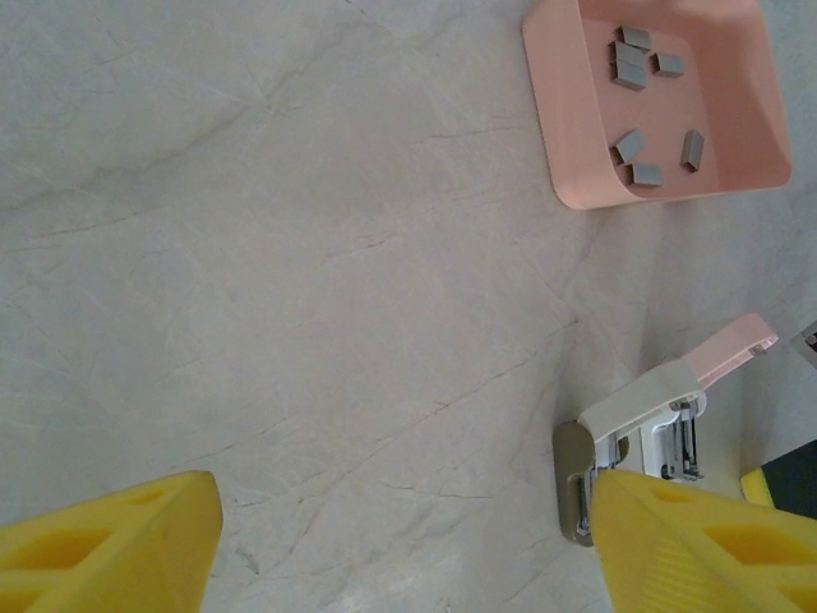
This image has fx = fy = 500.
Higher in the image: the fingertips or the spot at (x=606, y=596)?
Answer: the fingertips
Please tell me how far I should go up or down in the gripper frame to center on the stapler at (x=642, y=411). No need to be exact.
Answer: down by 6 cm
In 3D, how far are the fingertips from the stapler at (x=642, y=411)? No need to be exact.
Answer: 16 cm
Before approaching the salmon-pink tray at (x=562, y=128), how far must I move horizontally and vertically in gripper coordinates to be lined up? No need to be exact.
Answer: right by 8 cm, up by 4 cm
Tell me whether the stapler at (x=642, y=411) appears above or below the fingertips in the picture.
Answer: above
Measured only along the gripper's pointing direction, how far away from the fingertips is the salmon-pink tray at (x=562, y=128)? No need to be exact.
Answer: 21 cm
